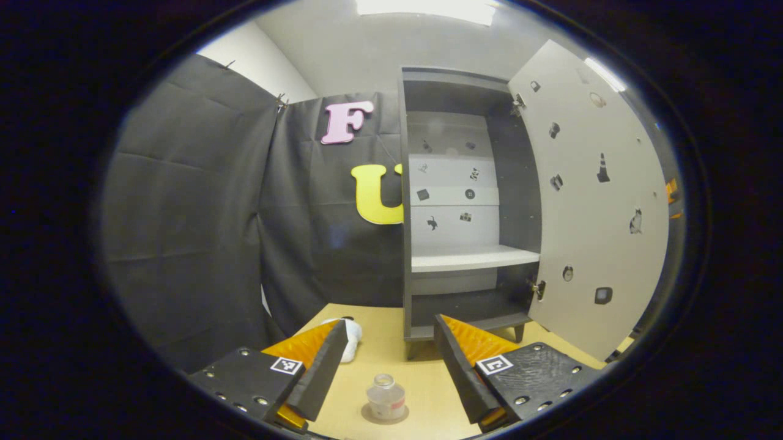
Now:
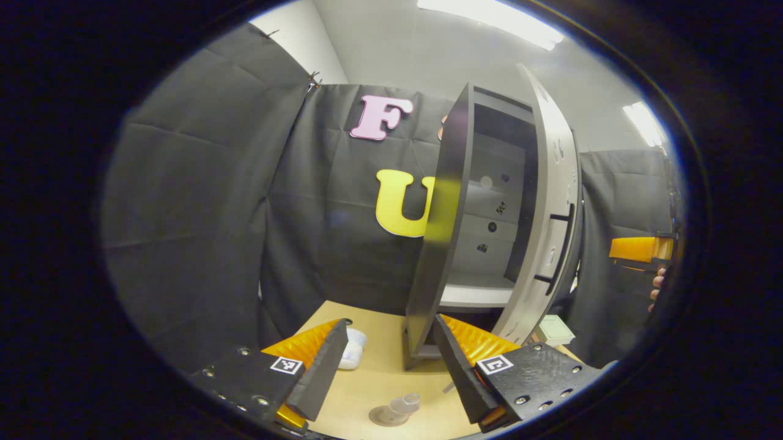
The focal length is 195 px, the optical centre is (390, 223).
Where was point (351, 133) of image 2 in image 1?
[322, 141]
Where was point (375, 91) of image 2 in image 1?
[337, 100]
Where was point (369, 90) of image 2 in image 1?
[332, 100]
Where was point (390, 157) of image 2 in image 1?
[361, 154]
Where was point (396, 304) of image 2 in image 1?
[393, 296]
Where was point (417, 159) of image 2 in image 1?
[387, 151]
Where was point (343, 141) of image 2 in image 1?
[316, 149]
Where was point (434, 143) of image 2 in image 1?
[399, 133]
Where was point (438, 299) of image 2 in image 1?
[408, 262]
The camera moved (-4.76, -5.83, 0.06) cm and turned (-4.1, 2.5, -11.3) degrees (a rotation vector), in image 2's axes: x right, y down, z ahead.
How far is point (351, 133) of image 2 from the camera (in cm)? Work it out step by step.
Match in image 1: (322, 141)
Lens distortion: too large to triangulate
Depth by eye ~ 40.5 cm
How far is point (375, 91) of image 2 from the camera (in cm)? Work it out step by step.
Match in image 1: (337, 100)
Lens distortion: too large to triangulate
Depth by eye ~ 40.6 cm
